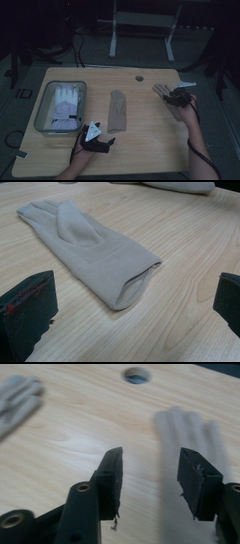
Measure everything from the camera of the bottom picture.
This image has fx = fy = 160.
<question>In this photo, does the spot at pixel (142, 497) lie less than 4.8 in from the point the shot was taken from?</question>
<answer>No</answer>
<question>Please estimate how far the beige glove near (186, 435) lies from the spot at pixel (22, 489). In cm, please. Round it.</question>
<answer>20 cm</answer>
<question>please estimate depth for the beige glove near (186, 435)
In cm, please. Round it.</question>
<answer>20 cm</answer>
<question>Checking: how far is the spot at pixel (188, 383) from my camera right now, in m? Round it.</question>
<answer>0.27 m</answer>
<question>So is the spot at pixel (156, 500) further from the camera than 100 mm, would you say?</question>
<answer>Yes</answer>
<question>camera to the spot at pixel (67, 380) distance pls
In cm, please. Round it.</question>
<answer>28 cm</answer>
